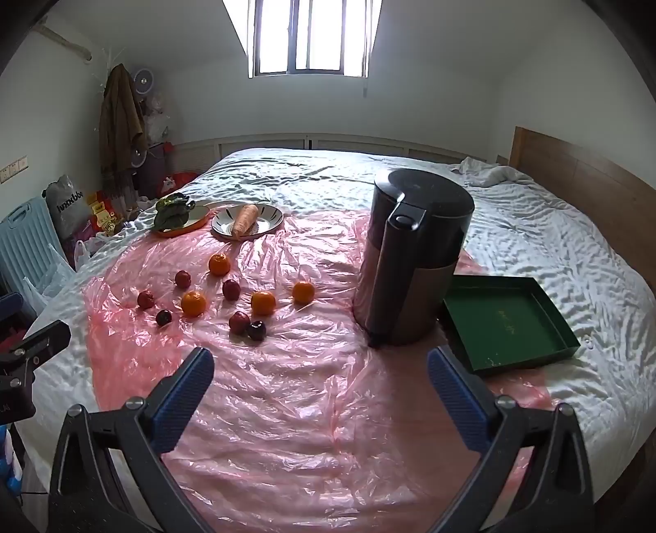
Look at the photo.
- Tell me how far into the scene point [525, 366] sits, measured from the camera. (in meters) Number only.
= 0.280
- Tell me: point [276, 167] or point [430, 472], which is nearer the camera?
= point [430, 472]
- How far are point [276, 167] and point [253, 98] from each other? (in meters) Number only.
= 1.132
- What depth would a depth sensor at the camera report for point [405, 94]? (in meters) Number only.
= 1.559
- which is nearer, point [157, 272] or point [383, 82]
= point [157, 272]
